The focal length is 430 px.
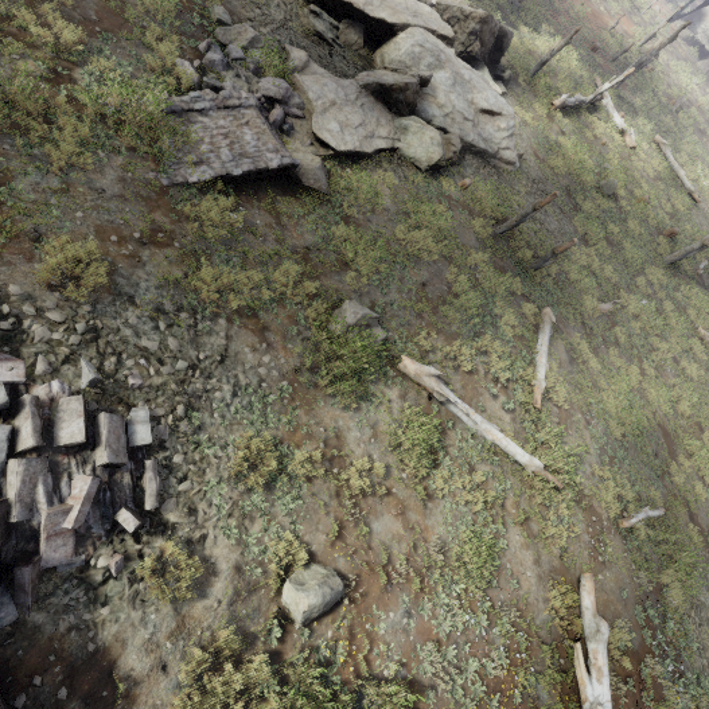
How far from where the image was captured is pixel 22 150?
7320 millimetres

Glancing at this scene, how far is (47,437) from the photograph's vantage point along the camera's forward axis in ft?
18.7

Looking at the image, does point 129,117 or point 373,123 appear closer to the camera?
point 129,117

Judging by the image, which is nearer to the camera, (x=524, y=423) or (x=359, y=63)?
(x=524, y=423)

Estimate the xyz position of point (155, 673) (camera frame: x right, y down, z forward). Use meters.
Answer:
(-2.57, 4.13, 5.73)

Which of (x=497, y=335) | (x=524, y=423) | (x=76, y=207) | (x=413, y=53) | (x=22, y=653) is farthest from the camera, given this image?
(x=413, y=53)

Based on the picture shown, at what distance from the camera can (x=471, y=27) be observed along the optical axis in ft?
60.1

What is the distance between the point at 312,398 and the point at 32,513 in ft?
15.3

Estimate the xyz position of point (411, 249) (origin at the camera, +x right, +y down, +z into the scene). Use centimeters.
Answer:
(154, -284, 1153)

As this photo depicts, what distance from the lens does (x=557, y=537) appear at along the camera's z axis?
967 centimetres

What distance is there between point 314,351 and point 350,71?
10965 millimetres

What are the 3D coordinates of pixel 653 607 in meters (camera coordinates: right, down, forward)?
(6.86, 5.80, 9.79)

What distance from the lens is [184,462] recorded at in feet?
22.9

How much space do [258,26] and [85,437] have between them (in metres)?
12.8

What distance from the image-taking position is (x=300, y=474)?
25.6 feet

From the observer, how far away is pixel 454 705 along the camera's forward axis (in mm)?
7356

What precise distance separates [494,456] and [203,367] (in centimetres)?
668

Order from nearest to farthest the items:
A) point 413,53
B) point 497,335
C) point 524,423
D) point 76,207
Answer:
1. point 76,207
2. point 524,423
3. point 497,335
4. point 413,53

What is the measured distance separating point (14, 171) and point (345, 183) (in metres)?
7.20

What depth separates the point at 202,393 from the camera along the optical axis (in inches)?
298

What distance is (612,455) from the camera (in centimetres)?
1234

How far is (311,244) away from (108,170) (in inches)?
170

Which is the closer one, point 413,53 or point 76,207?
point 76,207
